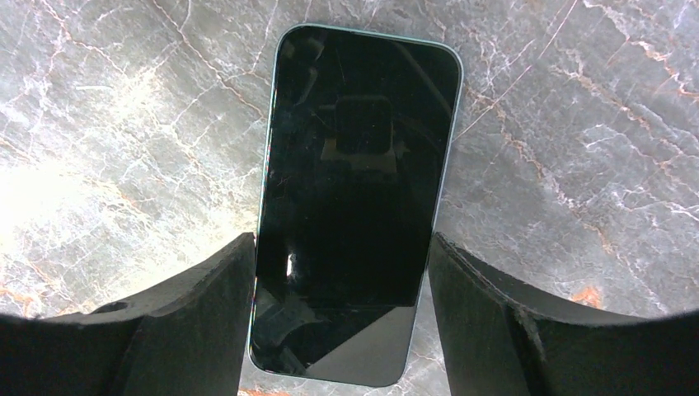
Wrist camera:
The distance between the lens and the phone near column 357, row 148 is 143 mm.
Relative to the camera, point column 261, row 360 sits at a depth of 160 mm.
Seen from the camera, point column 309, row 275 lies further off than point column 476, row 317 by about 60 mm.
The table near column 578, row 124 is at a depth of 146 mm.
